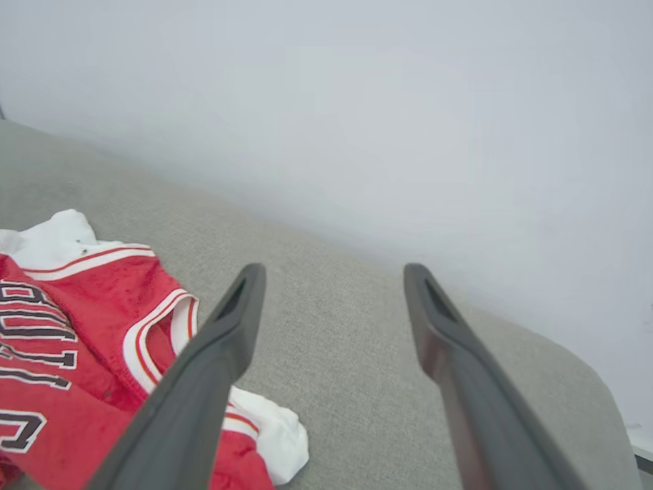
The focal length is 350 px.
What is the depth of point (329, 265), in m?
0.446
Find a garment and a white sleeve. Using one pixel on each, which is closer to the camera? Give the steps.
Garment: at (33, 374), depth ≈ 22.2 cm
White sleeve: at (281, 431), depth ≈ 25.4 cm
Compare the depths: 22.2 < 25.4
Closer to the camera: garment
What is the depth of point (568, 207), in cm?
47.5
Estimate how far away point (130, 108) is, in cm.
66.7
